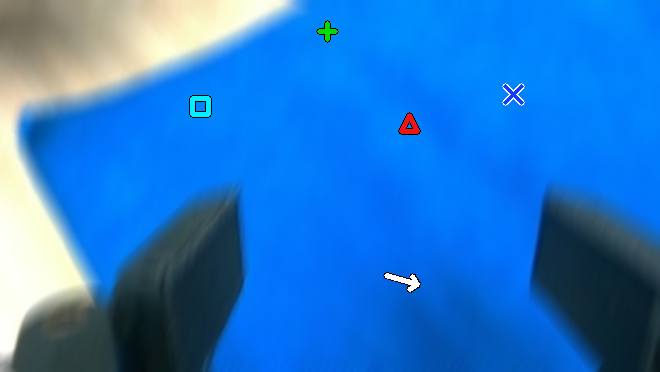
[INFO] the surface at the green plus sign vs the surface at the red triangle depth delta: 1.6 inches
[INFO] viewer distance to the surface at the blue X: 7.3 inches
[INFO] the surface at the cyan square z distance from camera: 7.8 inches
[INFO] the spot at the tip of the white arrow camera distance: 5.5 inches
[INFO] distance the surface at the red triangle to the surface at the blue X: 2.0 inches
